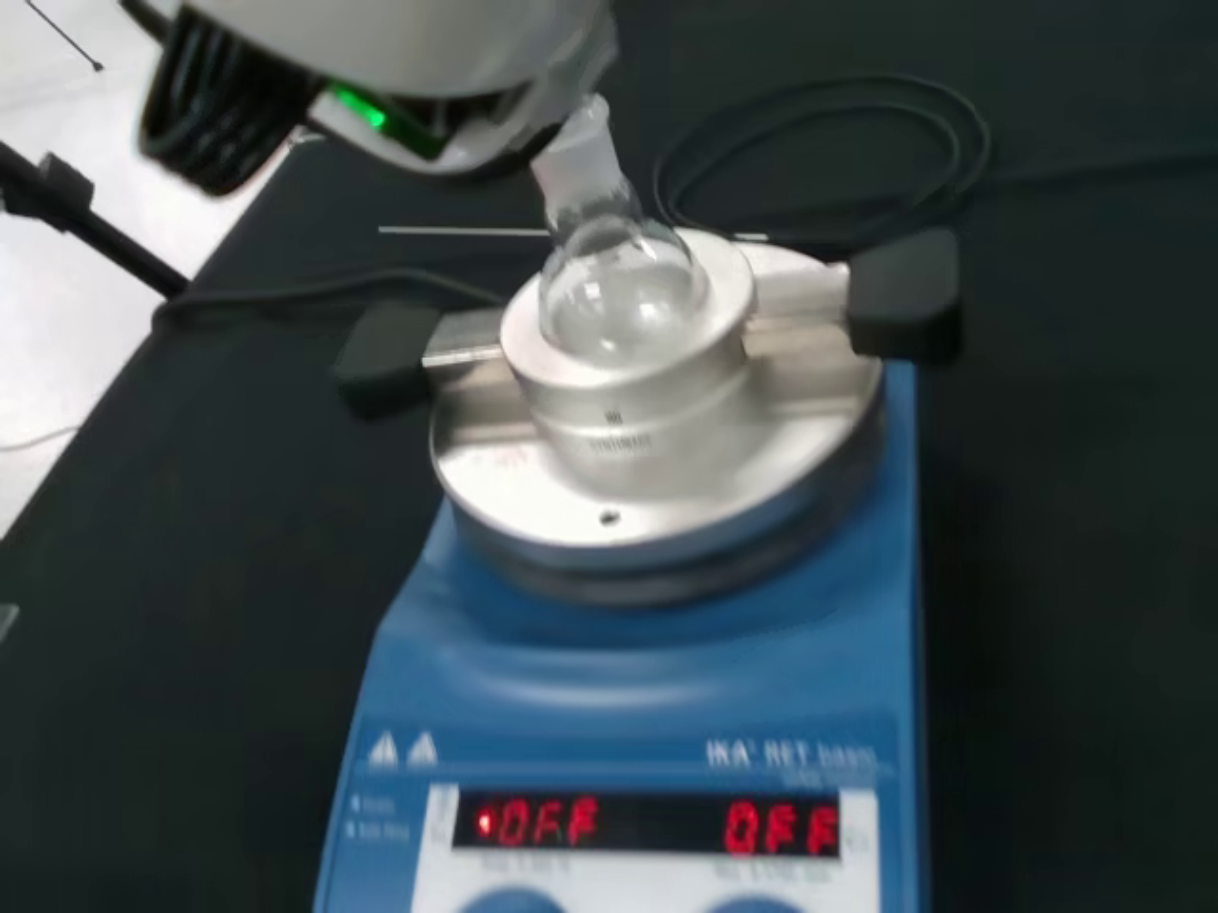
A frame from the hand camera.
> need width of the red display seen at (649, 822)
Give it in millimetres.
About 14 mm
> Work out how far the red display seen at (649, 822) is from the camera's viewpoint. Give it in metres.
About 0.300 m
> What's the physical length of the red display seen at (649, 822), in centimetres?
About 10.2 cm
